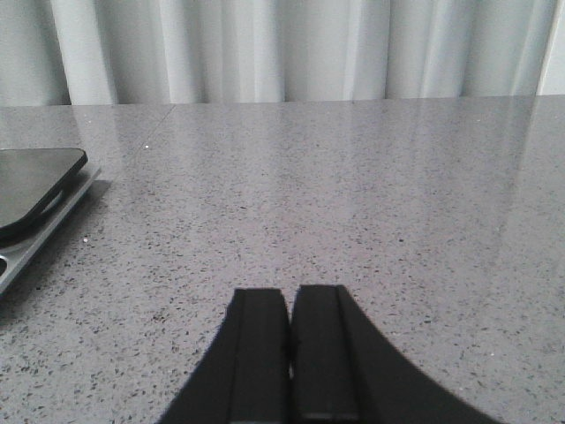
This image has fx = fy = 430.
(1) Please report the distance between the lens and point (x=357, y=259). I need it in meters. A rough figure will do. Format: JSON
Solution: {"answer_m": 0.29}
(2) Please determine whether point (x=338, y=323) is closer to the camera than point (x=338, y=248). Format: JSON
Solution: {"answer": true}
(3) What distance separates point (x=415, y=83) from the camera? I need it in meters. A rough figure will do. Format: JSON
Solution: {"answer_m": 0.69}
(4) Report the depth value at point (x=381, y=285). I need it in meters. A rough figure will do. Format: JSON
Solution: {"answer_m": 0.26}
